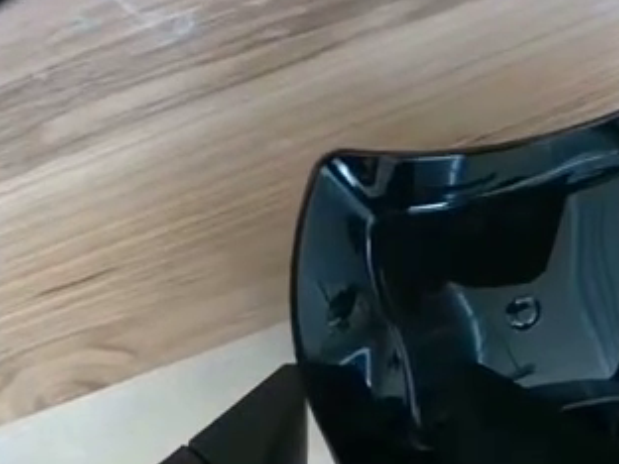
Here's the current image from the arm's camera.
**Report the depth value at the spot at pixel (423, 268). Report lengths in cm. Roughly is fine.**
10

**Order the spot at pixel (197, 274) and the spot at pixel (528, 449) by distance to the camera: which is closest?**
spot at pixel (528, 449)

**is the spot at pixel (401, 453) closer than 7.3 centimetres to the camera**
no

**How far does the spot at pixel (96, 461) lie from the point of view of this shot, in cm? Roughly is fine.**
13

